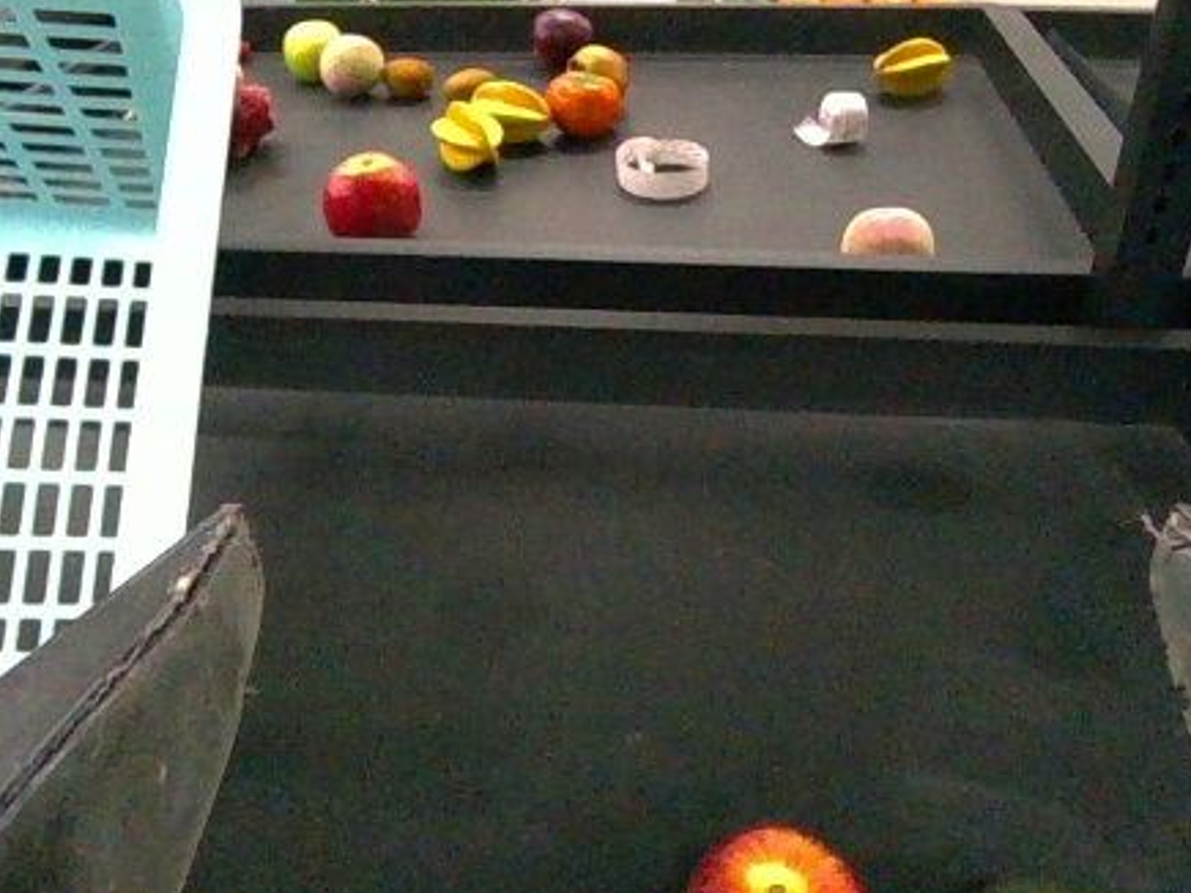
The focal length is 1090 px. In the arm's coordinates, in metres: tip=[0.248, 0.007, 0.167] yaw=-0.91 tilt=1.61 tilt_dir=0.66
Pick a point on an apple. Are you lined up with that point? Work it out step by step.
Apple: pixel (781, 886)
Where the gripper would land if lowered vertically: below the picture
Offset right in the picture ≈ 0.059 m
Offset up in the picture ≈ 0.196 m
Picture right, in the arm's axes = (cos(yaw), sin(yaw)) = (cos(-0.91), sin(-0.91)) = (0.614, -0.790)
Picture up, in the arm's axes = (-sin(yaw), cos(yaw)) = (0.790, 0.614)
Move = offset right × picture right + offset up × picture up = 0.059 × (0.614, -0.790) + 0.196 × (0.790, 0.614) = (0.191, 0.074) m
Goal = tip + move = (0.248, 0.007) + (0.191, 0.074) = (0.439, 0.081) m
Length of the move = √(0.191² + 0.074²) = 0.205 m
Lined up (within 0.02 m)? 0.205 ≥ 0.02, so no
